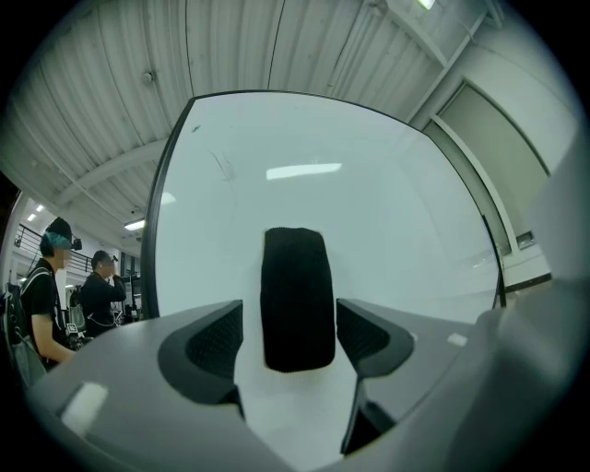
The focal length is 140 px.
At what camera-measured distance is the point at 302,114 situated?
0.740ft

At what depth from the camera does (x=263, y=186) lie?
5.60 inches

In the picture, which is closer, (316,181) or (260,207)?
(260,207)

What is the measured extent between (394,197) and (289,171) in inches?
6.42

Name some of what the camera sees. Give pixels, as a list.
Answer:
- eraser (298, 300)

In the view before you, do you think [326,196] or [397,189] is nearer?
[326,196]

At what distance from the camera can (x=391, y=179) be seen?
0.20 m

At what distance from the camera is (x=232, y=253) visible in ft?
0.36

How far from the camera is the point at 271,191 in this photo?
0.466 feet

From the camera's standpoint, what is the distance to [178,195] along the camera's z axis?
0.12 meters

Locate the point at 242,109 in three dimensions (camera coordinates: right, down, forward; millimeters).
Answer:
(-99, -239, 201)

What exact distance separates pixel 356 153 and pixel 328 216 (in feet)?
0.49

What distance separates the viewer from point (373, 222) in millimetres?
156

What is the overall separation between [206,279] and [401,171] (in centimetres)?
35.0

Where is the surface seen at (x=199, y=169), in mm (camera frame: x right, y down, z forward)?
(-112, -77, 135)

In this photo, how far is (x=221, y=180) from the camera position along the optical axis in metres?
0.14

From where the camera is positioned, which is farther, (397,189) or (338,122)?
(338,122)

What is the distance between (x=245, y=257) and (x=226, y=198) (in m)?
0.06
